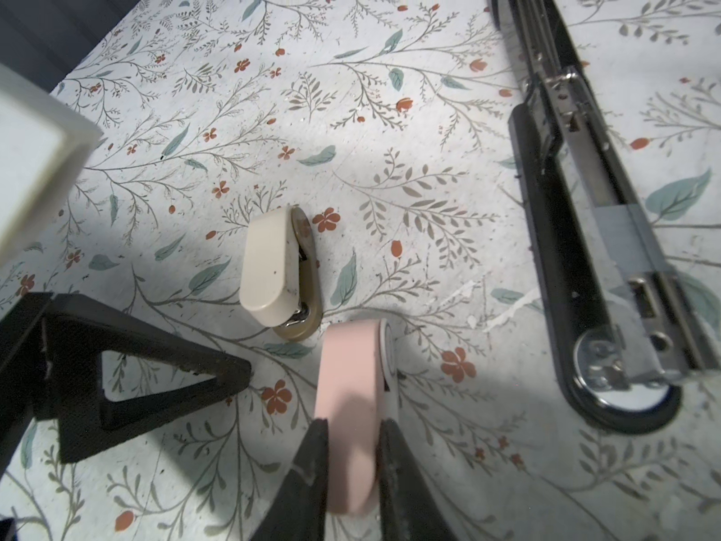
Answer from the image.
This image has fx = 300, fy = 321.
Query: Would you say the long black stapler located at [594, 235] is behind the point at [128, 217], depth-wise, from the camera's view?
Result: no
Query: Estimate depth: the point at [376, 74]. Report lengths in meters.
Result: about 0.223 m
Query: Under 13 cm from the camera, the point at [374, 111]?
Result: no
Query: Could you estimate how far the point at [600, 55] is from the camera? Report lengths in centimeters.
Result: about 17.8 cm
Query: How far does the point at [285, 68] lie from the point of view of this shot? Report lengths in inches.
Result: about 10.1 in
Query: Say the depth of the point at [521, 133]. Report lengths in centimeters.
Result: about 16.3 cm
